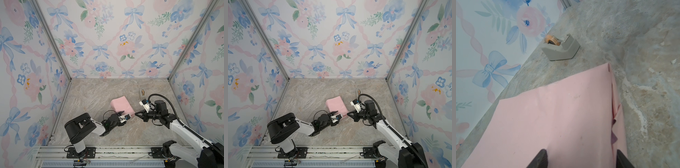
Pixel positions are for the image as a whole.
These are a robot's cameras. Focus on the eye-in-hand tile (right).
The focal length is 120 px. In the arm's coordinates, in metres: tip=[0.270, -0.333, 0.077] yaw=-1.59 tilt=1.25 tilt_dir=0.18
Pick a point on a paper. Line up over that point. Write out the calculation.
Paper: pixel (544, 122)
Spot straight below the gripper: (580, 155)
Offset right in the image ≈ -0.039 m
Offset up in the image ≈ 0.033 m
Image right, in the arm's axes = (cos(yaw), sin(yaw)) = (cos(-1.59), sin(-1.59)) = (-0.019, -1.000)
Image up, in the arm's axes = (-sin(yaw), cos(yaw)) = (1.000, -0.019)
Move = offset right × image right + offset up × image up = -0.039 × (-0.019, -1.000) + 0.033 × (1.000, -0.019) = (0.034, 0.038) m
Target = tip + move = (0.270, -0.333) + (0.034, 0.038) = (0.304, -0.295) m
Length of the move = √(0.034² + 0.038²) = 0.051 m
Already lined up (within 0.02 m)? 0.051 ≥ 0.02, so no
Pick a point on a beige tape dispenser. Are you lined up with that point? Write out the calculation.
Beige tape dispenser: pixel (560, 48)
Spot straight below the gripper: (580, 155)
Offset right in the image ≈ -0.081 m
Offset up in the image ≈ 0.269 m
Image right, in the arm's axes = (cos(yaw), sin(yaw)) = (cos(-1.59), sin(-1.59)) = (-0.019, -1.000)
Image up, in the arm's axes = (-sin(yaw), cos(yaw)) = (1.000, -0.019)
Move = offset right × image right + offset up × image up = -0.081 × (-0.019, -1.000) + 0.269 × (1.000, -0.019) = (0.271, 0.076) m
Target = tip + move = (0.270, -0.333) + (0.271, 0.076) = (0.541, -0.257) m
Length of the move = √(0.271² + 0.076²) = 0.281 m
Lined up (within 0.02 m)? 0.281 ≥ 0.02, so no
